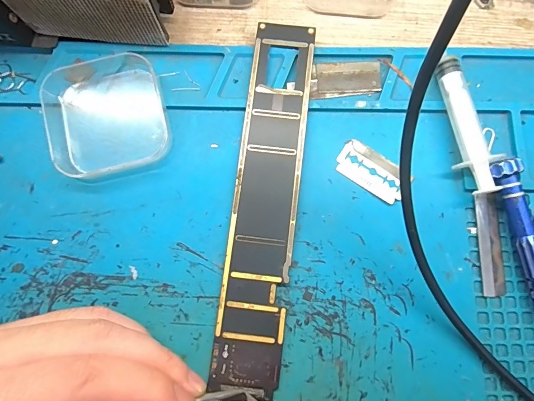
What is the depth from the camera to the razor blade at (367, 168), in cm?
20.1
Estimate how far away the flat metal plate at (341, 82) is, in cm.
21.4
